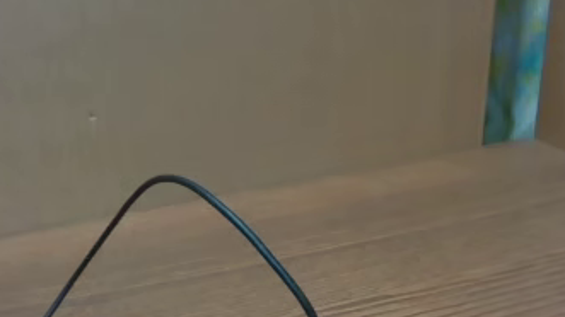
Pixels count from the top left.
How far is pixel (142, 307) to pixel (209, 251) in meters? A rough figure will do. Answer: Around 0.10 meters
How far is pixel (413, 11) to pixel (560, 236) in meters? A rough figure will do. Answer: Around 0.30 meters
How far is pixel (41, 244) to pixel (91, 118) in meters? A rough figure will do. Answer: Around 0.14 meters
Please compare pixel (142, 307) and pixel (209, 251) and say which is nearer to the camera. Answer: Pixel (142, 307)
